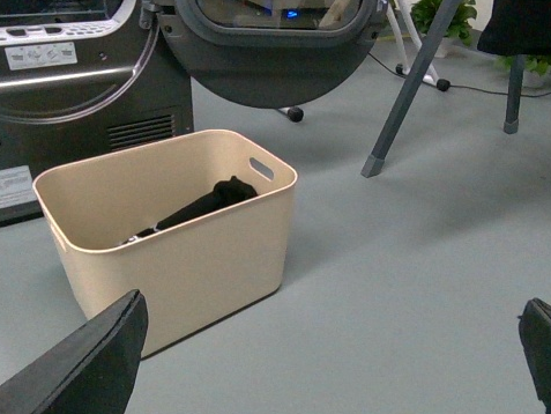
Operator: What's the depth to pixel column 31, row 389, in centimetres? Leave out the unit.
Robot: 6.9
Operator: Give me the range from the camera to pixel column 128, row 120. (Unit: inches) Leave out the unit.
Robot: 41.2
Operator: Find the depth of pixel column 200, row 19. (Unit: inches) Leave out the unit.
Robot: 37.8
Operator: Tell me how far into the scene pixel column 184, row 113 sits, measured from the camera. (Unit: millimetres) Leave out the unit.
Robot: 1108
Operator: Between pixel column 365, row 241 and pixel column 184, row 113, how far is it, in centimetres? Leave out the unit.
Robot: 52.0
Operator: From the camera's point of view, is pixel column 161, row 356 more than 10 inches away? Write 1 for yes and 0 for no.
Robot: 1
